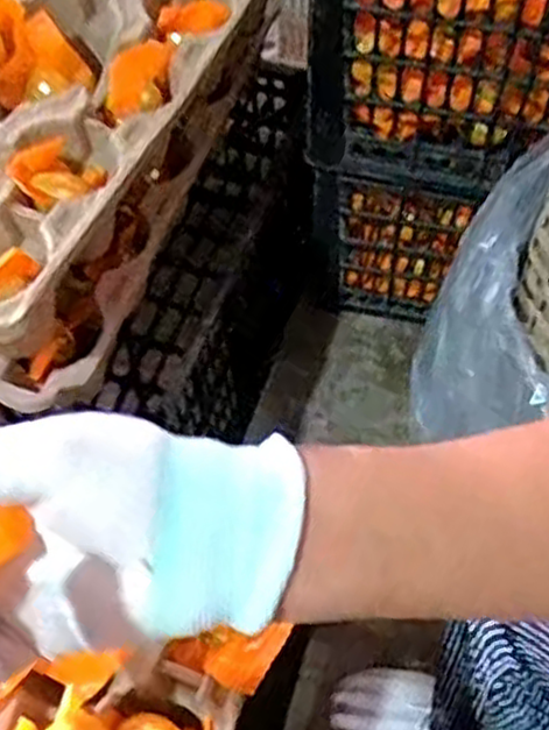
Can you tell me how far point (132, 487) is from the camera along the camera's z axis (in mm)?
276

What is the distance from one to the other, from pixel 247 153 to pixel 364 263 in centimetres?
17.5

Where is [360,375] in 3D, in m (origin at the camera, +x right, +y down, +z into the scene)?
(0.101, 0.012, 0.986)

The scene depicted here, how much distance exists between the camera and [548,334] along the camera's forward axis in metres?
0.627

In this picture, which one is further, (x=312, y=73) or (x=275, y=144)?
(x=275, y=144)

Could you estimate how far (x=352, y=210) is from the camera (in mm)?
891

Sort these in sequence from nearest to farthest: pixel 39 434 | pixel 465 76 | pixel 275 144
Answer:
pixel 39 434 → pixel 465 76 → pixel 275 144

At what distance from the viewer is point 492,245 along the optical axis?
670 mm

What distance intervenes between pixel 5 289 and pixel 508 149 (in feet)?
1.520

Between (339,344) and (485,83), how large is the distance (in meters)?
0.373

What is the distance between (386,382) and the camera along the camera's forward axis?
97.6cm

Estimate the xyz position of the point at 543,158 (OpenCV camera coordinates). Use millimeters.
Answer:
(215, -165, 668)

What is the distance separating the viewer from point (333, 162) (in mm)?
837

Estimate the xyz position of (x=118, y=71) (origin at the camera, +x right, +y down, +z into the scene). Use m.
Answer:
(-0.110, -0.211, 0.640)

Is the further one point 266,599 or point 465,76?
point 465,76

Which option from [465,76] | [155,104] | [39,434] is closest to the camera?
[39,434]

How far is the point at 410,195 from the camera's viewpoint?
2.786ft

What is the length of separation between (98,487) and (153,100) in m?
0.430

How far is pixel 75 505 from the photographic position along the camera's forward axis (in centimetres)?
27.5

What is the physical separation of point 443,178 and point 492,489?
571mm

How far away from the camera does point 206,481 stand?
0.284 metres

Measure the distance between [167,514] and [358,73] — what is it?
1.846 ft
